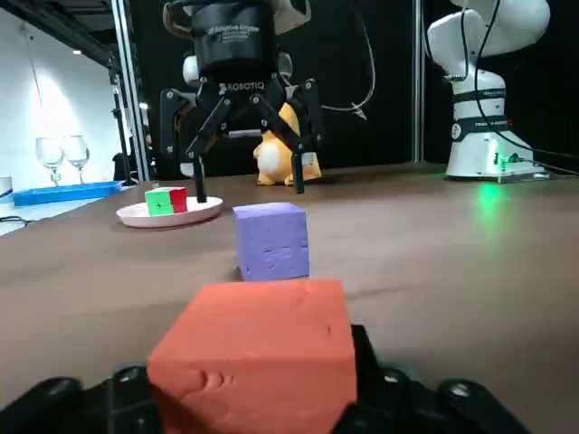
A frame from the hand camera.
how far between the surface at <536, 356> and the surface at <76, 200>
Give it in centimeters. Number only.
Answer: 117.7
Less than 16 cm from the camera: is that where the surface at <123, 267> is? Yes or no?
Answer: No.
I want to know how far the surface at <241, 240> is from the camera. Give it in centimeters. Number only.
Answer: 30.2
